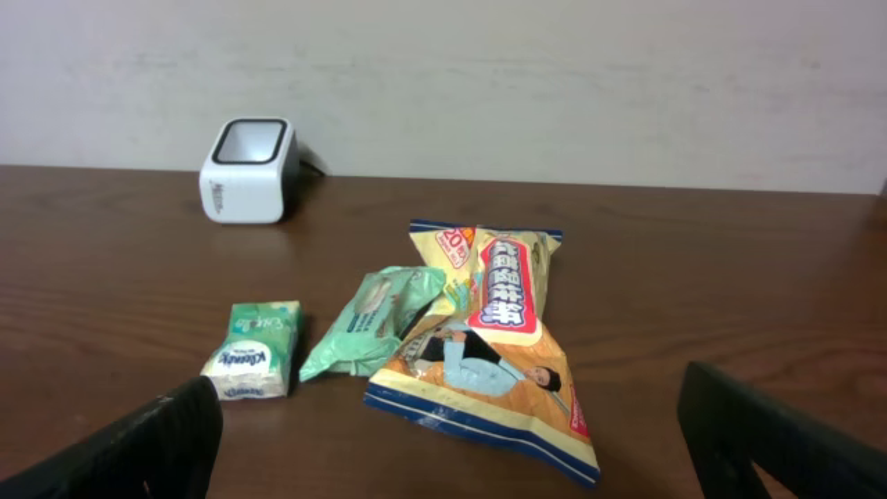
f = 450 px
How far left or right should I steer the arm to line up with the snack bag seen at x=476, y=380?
0.8 inches to the right, more or less.

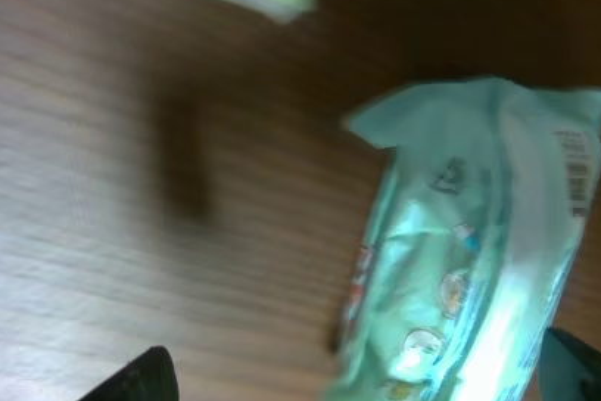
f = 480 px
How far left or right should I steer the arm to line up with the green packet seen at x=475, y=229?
1.2 inches to the right, more or less.

